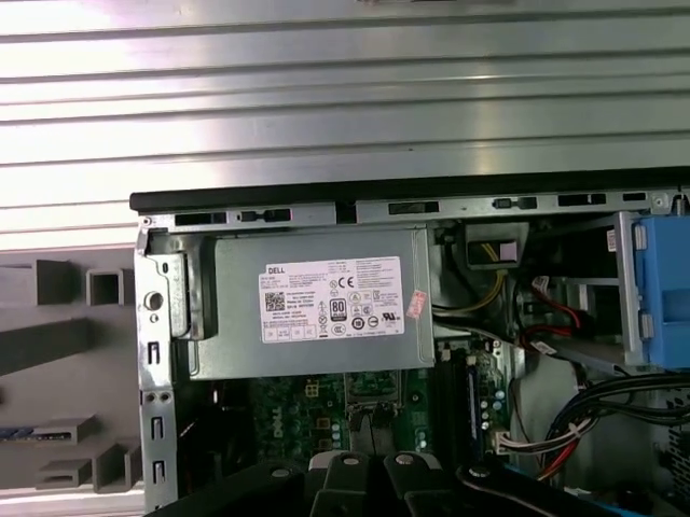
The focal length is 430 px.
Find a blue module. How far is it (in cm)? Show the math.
Location: (662, 264)
Edge pixels: (662, 217), (662, 366)
Size in pixels = 366 - 217 = 149 px
Real size ~ 8.0 cm
Distance from the camera = focal length * real size / size in pixels = 430 * 8.0 / 149 = 23.1 cm
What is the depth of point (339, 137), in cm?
39.8
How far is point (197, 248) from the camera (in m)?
0.224
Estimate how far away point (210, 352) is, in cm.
23.1
